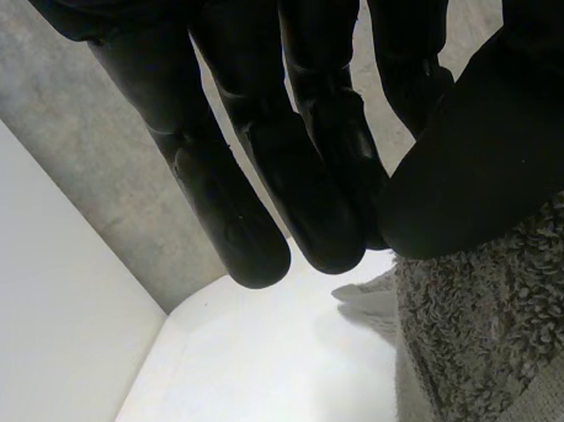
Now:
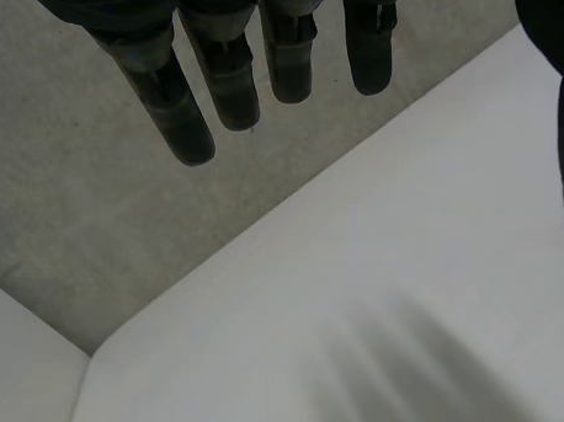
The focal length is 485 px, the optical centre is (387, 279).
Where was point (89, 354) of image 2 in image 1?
[166, 313]
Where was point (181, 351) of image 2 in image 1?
[246, 319]
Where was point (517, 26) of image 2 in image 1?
out of view
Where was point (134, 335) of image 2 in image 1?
[208, 300]
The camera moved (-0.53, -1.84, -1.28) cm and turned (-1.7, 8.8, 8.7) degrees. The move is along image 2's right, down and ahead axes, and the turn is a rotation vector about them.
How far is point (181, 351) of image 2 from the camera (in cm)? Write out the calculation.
In image 1: (246, 319)
Lens distortion: small
Corrected for the turn = (246, 319) rotated by (1.7, -8.8, -8.7) degrees = (169, 334)
Disparity in y = 334 - 351 = -17 px
Pixels from centre = 334 - 279 = 55 px
Depth = (focal length * move down - pixels from centre * move ahead) / disparity = (485 * (-1.84) - 55 * (-1.28)) / (-17) = (-892.4 - (-70.4)) / (-17) = -822 / (-17) = 48.4 cm
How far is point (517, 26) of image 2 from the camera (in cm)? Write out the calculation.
In image 1: out of view, so can't triangulate
Depth by eye ≈ 71.9 cm
